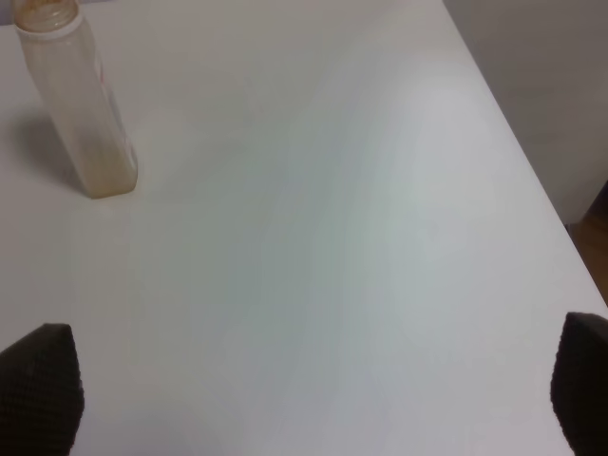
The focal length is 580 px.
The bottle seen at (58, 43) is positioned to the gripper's left.
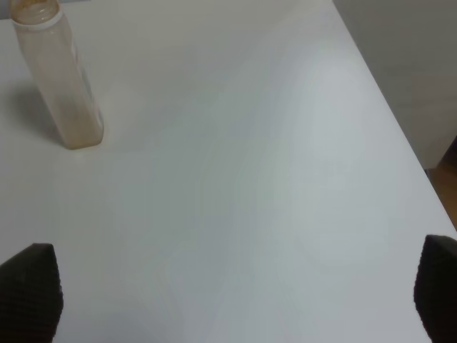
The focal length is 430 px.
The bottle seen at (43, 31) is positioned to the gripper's left.
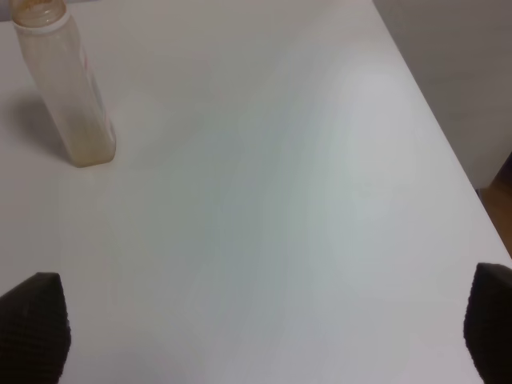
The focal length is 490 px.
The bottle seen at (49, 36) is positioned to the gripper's left.
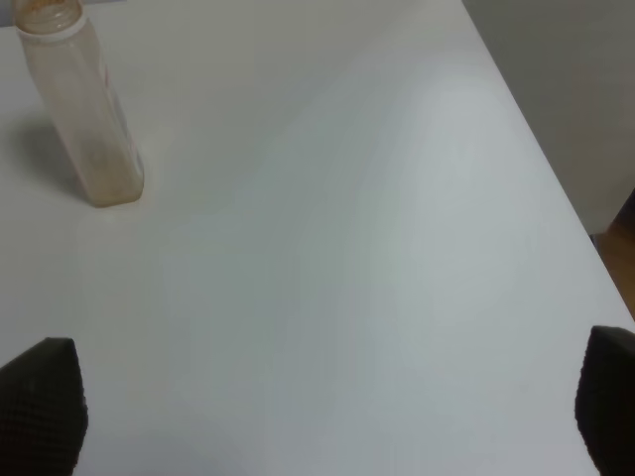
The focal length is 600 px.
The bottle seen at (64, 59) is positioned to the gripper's left.
